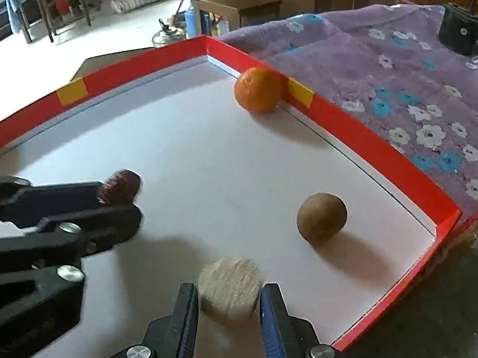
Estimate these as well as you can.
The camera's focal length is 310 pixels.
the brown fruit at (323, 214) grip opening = 2.6 cm.
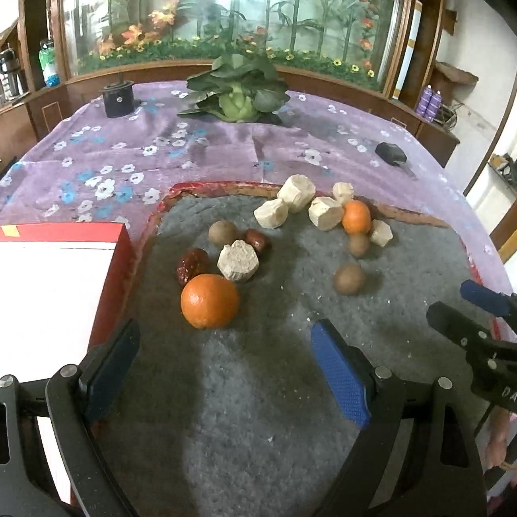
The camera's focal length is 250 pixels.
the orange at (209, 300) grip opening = 3.3 cm.
